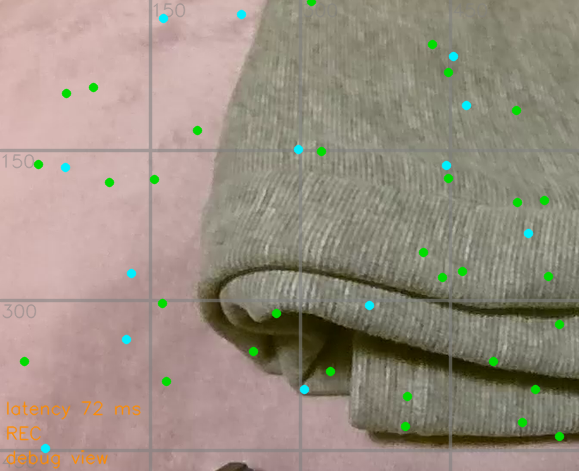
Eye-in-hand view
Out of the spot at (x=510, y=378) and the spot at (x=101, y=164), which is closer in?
The spot at (x=510, y=378) sits closer.
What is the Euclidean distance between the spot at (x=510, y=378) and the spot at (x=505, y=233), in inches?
Somewhere around 1.4 inches.
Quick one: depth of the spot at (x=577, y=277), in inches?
About 5.0 inches.
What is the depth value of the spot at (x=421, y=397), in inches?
About 5.7 inches.
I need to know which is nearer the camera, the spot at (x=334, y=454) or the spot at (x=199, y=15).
Pretty sure it's the spot at (x=334, y=454).
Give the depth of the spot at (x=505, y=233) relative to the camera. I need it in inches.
The spot at (x=505, y=233) sits about 5.3 inches away.
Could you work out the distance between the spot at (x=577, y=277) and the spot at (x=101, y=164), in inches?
7.4 inches
